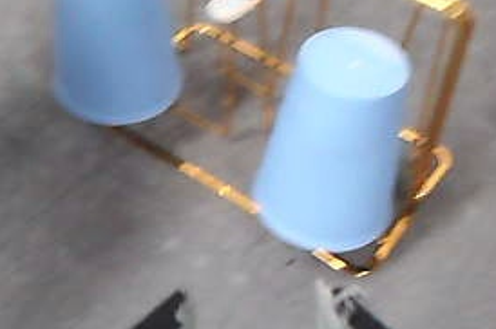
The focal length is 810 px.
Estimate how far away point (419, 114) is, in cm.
58.9
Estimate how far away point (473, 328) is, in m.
0.479
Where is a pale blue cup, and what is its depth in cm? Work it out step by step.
Position in the image: (118, 69)
Edge pixels: (55, 18), (171, 18)
Apparent span = 171 - 55 = 116 px
Physical span: about 6.5 cm
Depth = focal length * physical span / apparent span = 810 * 6.5 / 116 = 45.4 cm
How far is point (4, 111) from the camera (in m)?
0.561
